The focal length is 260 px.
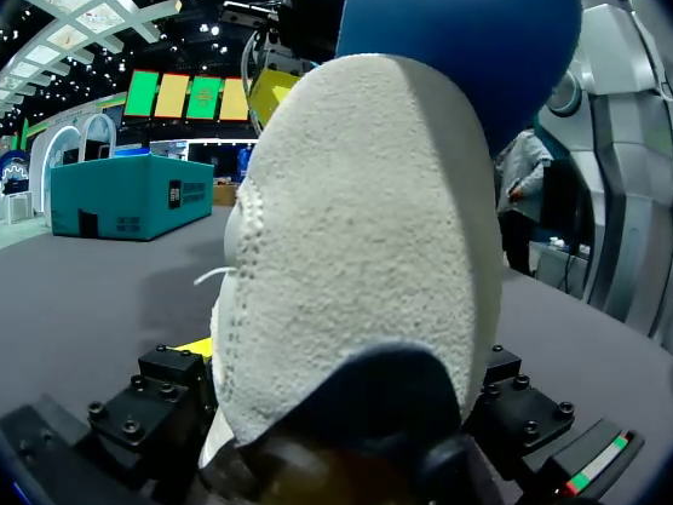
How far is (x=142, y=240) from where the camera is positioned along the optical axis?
333mm

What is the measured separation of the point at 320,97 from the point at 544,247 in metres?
1.294

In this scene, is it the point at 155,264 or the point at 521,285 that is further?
the point at 521,285

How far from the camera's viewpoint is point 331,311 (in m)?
0.043

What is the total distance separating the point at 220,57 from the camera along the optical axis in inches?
148.83

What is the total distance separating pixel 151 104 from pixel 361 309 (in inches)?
241.50

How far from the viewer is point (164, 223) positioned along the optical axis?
384 mm

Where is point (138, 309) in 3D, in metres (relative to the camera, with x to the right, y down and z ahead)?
(-0.156, 0.046, 0.154)

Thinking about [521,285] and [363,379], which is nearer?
[363,379]

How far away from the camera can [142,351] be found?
112 millimetres

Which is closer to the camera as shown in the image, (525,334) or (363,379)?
(363,379)

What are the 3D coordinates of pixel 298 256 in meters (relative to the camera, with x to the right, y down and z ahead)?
(-0.007, 0.001, 0.045)

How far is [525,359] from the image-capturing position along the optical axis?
134 mm

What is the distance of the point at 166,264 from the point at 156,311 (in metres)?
0.121

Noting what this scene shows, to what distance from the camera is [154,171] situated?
32.3cm

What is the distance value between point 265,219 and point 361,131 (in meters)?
0.025

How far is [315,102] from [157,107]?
235.90 inches

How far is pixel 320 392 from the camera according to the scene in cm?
4.2

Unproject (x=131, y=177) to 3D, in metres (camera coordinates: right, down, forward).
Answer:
(-0.330, -0.117, 0.301)

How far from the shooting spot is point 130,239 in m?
0.326

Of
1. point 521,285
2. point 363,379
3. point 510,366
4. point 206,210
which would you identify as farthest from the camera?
point 206,210

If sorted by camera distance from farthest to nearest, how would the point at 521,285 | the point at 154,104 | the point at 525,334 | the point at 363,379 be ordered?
the point at 154,104 > the point at 521,285 > the point at 525,334 > the point at 363,379

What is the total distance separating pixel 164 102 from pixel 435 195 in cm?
598.3
